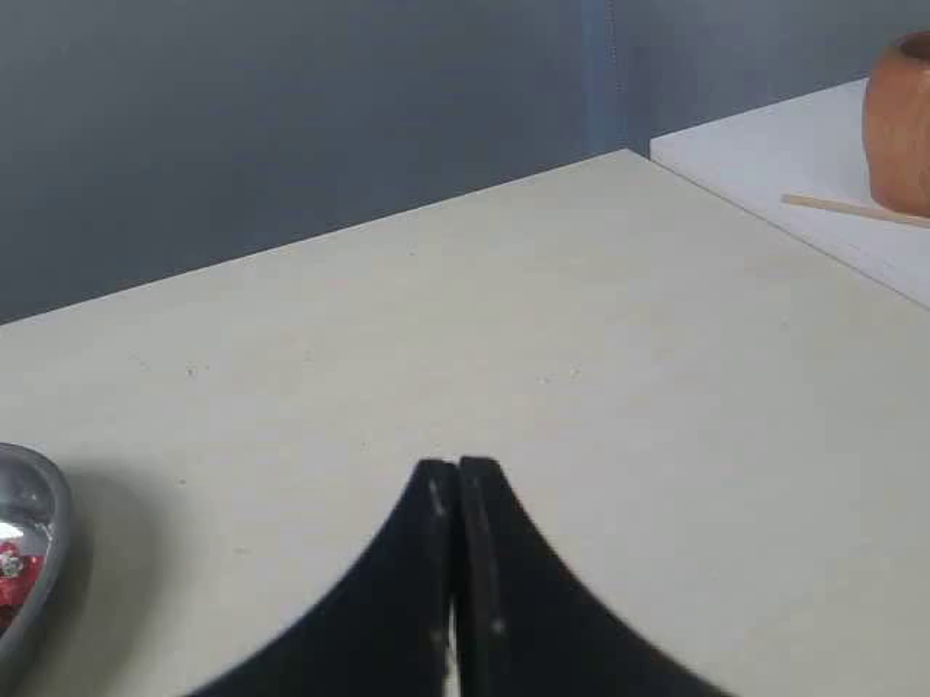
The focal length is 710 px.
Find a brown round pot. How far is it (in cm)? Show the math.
Pixel: (901, 122)
Opposite edges: (895, 45), (895, 211)
Size in pixels = 211 - 45 = 166 px
Physical size: about 11.3 cm
Depth = focal length * physical size / size in pixels = 710 * 11.3 / 166 = 48.3 cm
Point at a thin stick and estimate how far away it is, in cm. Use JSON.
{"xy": [850, 211], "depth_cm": 52.5}
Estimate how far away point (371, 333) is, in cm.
51.0
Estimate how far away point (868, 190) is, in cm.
55.0
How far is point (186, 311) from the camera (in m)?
0.587
